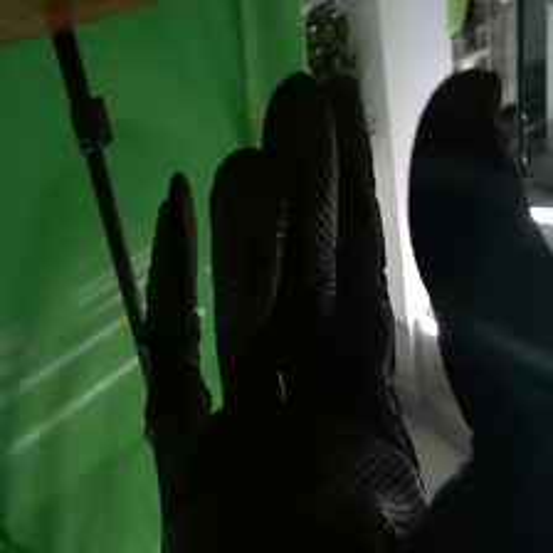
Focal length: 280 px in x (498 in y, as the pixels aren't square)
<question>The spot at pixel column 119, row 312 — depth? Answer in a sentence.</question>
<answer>The depth is 1.13 meters.</answer>
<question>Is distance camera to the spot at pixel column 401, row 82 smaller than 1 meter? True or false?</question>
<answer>false</answer>
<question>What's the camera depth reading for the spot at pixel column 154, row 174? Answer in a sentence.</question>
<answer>It's about 1.11 meters away.</answer>
